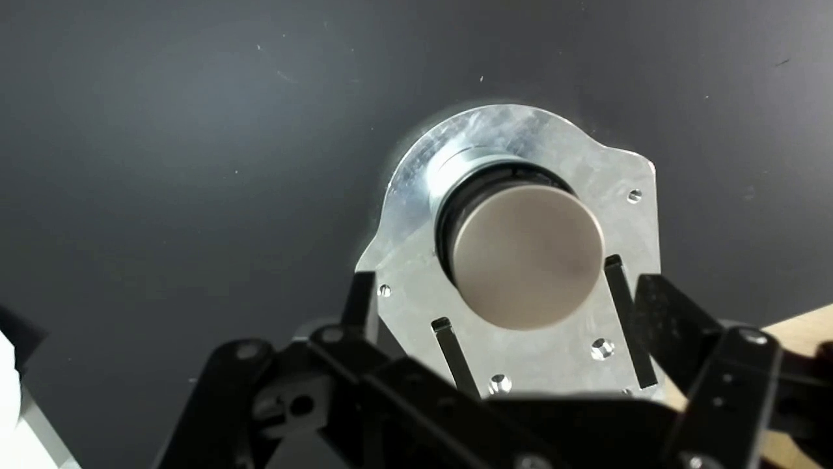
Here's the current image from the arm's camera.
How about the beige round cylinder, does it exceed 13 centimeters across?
no

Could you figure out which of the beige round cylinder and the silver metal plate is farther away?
the silver metal plate

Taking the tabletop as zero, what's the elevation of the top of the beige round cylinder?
13.8 centimeters

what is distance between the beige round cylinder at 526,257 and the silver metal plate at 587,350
17.6 centimeters

